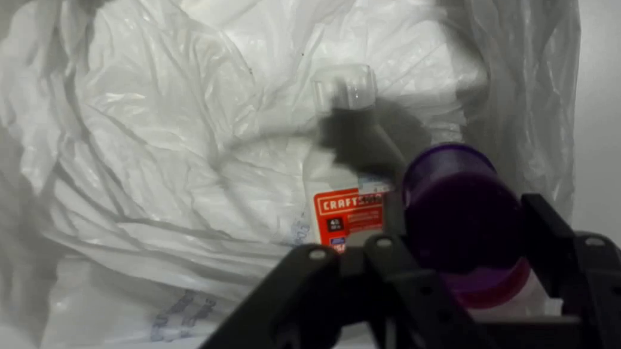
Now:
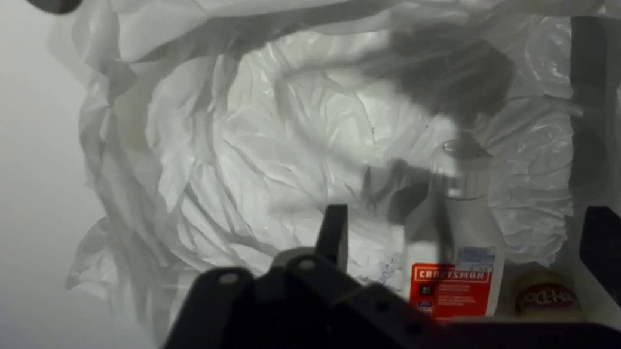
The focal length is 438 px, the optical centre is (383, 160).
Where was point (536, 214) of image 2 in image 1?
[434, 131]
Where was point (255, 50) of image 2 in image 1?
[109, 2]
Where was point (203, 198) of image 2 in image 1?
[80, 179]
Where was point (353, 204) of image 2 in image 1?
[246, 157]
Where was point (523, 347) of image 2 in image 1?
on the gripper
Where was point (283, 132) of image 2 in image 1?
[156, 89]
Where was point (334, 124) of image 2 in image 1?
[209, 71]
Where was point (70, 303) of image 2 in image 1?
out of view
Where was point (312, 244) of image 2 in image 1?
[215, 213]
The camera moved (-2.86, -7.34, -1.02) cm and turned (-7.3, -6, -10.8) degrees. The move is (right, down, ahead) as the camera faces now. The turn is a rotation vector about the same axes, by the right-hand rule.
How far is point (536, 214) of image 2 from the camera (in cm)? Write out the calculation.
Match in image 1: (434, 131)
Lens distortion: small
Corrected for the turn = (434, 131) rotated by (7.3, 6, 10.8) degrees = (492, 88)
Parallax in y = 88 - 214 = -126 px
Pixels from centre = 88 - 160 = -72 px
Depth = (focal length * move down - pixels from centre * move ahead) / parallax = (438 * (-7.34) - (-72) * (-1.02)) / (-126) = (-3214.92 - 73.44) / (-126) = -3288.36 / (-126) = 26.1 cm
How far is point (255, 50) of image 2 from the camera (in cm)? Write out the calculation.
Match in image 1: (109, 2)
Lens distortion: small
Corrected for the turn = (109, 2) rotated by (7.3, 6, 10.8) degrees = (193, -99)
Parallax in y = -99 - 50 = -149 px
Pixels from centre = -99 - 160 = -259 px
Depth = (focal length * move down - pixels from centre * move ahead) / parallax = (438 * (-7.34) - (-259) * (-1.02)) / (-149) = (-3214.92 - 264.18) / (-149) = -3479.1 / (-149) = 23.3 cm
